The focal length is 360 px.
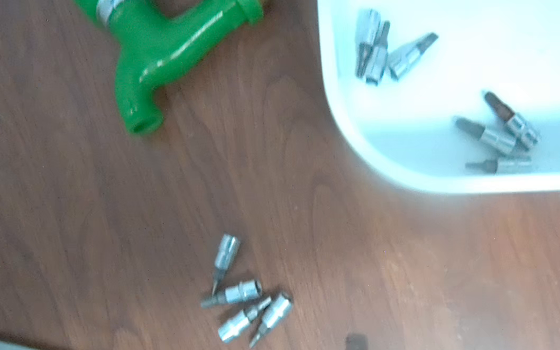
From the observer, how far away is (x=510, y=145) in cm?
18.3

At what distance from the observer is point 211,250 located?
21.8cm

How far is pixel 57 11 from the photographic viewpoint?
261mm

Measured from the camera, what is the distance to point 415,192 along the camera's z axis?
0.650 feet

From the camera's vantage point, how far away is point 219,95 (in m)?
0.232

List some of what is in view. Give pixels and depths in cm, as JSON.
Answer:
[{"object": "green tap", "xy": [153, 34], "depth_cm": 22.0}]

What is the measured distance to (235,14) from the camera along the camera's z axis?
0.219 metres

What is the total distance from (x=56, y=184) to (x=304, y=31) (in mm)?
168

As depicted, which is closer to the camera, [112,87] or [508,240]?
[508,240]

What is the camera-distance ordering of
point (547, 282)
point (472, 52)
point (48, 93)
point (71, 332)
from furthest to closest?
point (48, 93) > point (71, 332) > point (472, 52) > point (547, 282)

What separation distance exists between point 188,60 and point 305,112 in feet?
0.221

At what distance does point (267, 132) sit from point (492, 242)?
145 mm

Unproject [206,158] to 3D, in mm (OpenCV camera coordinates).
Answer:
(-40, -7, 228)

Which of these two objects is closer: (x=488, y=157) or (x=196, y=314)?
(x=488, y=157)

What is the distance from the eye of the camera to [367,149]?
0.146m

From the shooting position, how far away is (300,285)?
0.203 m

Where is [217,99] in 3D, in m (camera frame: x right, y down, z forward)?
(-0.034, -0.039, 0.232)

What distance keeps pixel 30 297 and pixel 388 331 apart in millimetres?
210
